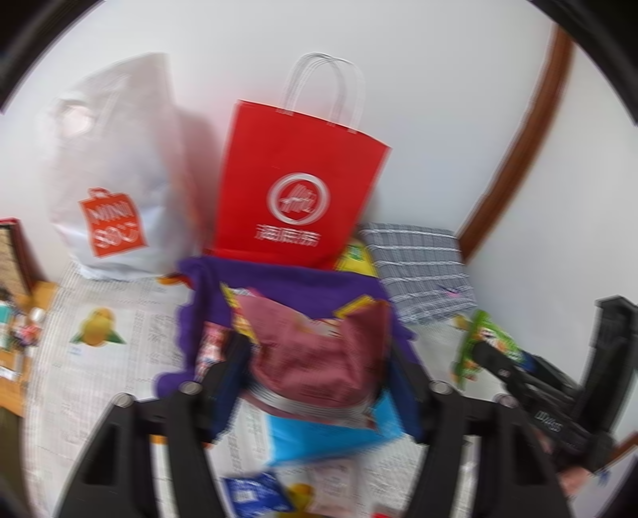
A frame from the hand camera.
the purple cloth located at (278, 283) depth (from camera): 407 millimetres.
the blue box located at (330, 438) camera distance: 199 millimetres.
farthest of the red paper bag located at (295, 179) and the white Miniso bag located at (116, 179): The red paper bag.
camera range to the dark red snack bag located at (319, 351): 95 millimetres.
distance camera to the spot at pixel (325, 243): 408 millimetres.
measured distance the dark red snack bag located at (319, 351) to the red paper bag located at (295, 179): 273 millimetres.
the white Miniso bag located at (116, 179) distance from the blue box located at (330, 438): 359 millimetres.
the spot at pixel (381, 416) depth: 230 millimetres.
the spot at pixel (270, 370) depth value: 89 millimetres.
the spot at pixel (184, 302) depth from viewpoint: 325 millimetres.
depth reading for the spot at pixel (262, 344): 94 millimetres.
